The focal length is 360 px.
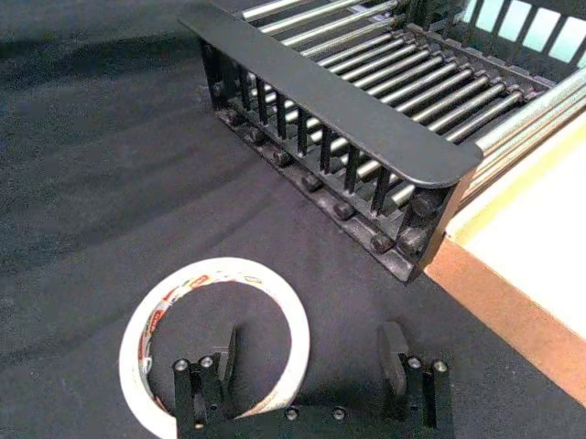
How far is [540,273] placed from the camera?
20.4 cm

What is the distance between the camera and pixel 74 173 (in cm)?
27.0

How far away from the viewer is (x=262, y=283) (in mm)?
199

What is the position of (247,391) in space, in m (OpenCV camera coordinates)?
(-0.022, 0.079, 0.169)

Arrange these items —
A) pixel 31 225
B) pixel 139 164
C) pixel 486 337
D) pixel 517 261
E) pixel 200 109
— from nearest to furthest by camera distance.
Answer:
pixel 486 337 → pixel 517 261 → pixel 31 225 → pixel 139 164 → pixel 200 109

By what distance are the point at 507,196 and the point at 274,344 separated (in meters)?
0.16

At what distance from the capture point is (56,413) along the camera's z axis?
16.5cm

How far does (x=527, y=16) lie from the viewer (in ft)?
0.92

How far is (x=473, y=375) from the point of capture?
0.17 m

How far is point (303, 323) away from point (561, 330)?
0.369 ft

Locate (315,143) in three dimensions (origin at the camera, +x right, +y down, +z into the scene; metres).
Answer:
(0.015, -0.059, 0.262)

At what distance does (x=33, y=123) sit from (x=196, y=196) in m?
0.19

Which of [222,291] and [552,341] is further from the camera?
[222,291]

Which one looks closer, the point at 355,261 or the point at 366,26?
the point at 355,261

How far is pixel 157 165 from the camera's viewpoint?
273mm

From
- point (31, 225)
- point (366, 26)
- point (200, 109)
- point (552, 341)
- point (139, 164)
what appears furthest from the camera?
point (366, 26)

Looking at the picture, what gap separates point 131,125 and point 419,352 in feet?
0.92

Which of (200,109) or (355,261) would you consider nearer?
(355,261)

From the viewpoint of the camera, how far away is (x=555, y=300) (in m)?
0.19

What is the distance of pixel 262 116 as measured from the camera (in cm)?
26.0

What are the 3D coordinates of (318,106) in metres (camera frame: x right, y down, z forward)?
(0.010, -0.054, 0.164)

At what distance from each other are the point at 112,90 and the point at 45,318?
237mm

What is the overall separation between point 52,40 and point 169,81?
0.19 metres
